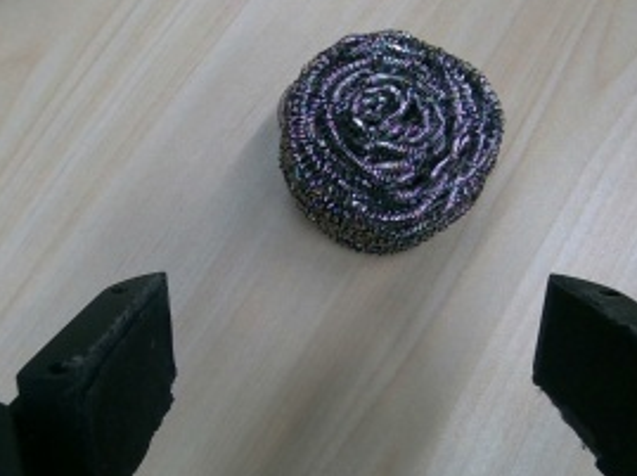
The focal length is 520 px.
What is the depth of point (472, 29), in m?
0.176
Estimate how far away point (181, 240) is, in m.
0.162
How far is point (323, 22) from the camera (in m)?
0.177
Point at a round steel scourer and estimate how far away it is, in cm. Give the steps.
Position in the image: (391, 119)
Endpoints: (285, 94), (479, 191)
Size in the image = sqrt((479 - 285)**2 + (191 - 94)**2) = 217 px
Physical size ~ 5.7 cm
Distance = focal length * physical size / size in the image = 520 * 5.7 / 217 = 13.7 cm
